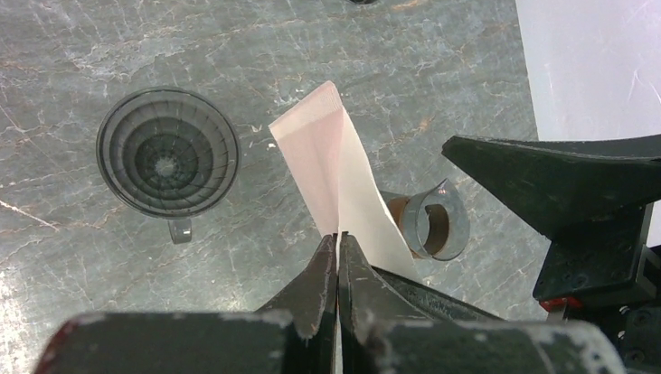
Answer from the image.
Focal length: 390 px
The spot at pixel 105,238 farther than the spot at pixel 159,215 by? My estimate is 5.1 centimeters.
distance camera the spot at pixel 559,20 Maybe 67.9 centimeters.
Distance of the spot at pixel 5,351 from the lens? About 31.2 centimeters from the camera.
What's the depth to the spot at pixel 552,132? 68.9 centimeters.
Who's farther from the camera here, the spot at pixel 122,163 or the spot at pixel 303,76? It would be the spot at pixel 303,76.
